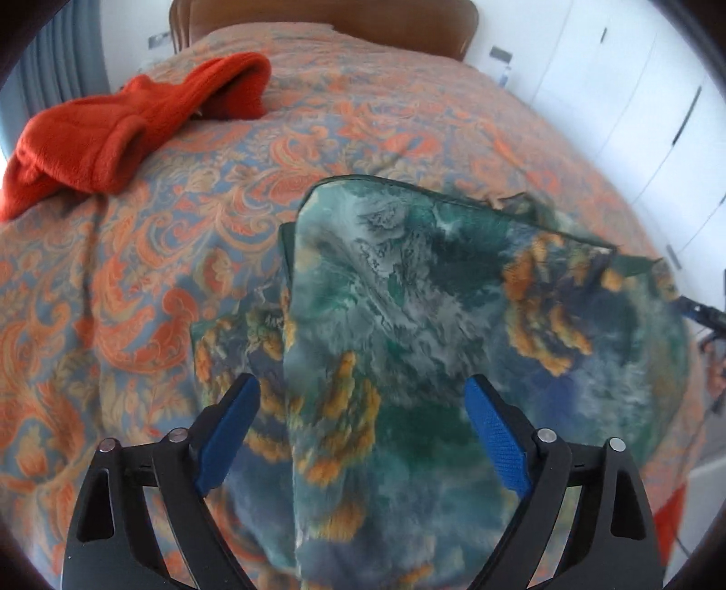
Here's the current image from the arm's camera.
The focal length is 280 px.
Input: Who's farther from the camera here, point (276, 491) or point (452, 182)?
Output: point (452, 182)
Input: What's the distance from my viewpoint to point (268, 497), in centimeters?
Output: 13.0
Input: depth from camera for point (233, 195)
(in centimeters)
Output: 25.2
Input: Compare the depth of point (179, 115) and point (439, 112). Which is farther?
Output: point (439, 112)
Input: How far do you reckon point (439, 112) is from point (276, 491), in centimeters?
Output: 63.5
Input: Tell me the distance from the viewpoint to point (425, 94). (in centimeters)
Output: 58.7
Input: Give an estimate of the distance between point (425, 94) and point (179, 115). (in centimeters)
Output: 60.3
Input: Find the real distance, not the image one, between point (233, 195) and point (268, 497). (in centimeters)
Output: 26.5
